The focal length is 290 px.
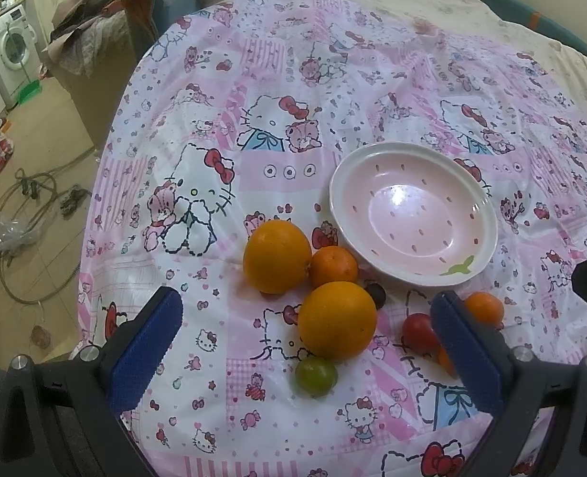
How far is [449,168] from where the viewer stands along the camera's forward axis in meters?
0.333

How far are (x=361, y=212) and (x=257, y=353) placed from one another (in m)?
0.183

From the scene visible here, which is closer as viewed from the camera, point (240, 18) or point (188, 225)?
point (188, 225)

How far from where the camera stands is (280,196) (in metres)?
0.310

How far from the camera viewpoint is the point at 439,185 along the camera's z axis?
1.104 feet

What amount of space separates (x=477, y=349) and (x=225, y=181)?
285 mm

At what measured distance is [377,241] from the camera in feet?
0.963

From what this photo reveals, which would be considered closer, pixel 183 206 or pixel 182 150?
pixel 183 206

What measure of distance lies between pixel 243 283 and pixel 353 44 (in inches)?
22.38

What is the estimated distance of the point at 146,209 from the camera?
286 mm

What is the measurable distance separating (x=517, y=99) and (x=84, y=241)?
831 mm

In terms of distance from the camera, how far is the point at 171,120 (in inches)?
13.90

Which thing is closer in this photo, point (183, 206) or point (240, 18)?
point (183, 206)

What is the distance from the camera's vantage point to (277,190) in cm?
31.4

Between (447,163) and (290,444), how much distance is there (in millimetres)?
357

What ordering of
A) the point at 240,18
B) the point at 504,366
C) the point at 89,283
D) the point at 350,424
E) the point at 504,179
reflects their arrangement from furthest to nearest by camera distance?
the point at 240,18 → the point at 504,179 → the point at 89,283 → the point at 350,424 → the point at 504,366

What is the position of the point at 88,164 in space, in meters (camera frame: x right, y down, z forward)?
(-0.875, -0.287, 0.998)

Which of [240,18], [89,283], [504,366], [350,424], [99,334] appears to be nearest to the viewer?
[504,366]

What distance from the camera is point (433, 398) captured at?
19.7cm

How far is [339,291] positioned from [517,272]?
0.742ft

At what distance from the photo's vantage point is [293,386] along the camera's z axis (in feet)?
0.687

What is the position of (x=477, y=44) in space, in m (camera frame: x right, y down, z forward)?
(0.570, -0.584, 0.625)

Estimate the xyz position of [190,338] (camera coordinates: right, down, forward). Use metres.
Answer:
(-0.082, 0.081, 0.217)
